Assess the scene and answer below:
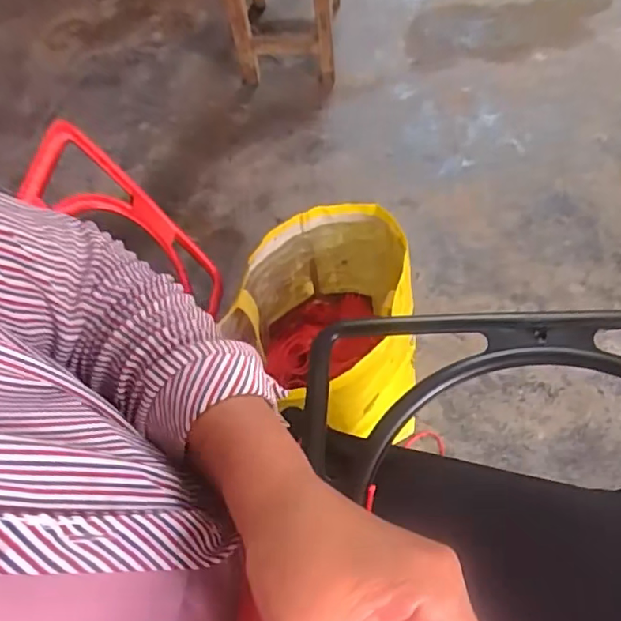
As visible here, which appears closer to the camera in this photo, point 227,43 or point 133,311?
point 133,311

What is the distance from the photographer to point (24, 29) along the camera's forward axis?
1549 mm

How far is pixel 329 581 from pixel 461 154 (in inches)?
40.14

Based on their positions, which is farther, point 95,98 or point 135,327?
point 95,98

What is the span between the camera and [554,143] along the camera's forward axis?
1.088 meters

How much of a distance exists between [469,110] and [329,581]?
44.05 inches

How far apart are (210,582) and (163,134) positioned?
110.8 cm

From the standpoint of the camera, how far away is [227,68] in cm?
136.3

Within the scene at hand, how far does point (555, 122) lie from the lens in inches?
43.55

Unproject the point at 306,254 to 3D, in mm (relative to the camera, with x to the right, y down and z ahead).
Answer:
(1, -63, 790)

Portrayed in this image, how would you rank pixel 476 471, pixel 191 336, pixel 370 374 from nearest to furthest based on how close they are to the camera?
pixel 191 336, pixel 476 471, pixel 370 374

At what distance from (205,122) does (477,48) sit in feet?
1.860

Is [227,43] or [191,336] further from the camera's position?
[227,43]

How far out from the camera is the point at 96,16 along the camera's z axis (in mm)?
1569

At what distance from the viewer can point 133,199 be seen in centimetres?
88.5

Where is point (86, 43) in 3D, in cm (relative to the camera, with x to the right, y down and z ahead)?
(-48.3, -56.4, 150.8)

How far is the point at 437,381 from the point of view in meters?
0.385

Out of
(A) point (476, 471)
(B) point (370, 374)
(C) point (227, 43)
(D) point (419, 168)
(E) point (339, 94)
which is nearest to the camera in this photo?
(A) point (476, 471)

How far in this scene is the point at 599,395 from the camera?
81.6 cm

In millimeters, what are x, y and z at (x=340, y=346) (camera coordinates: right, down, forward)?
(43, 55, 761)

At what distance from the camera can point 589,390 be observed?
0.825 metres

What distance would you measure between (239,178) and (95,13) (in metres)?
0.705

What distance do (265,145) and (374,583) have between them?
1.083 m
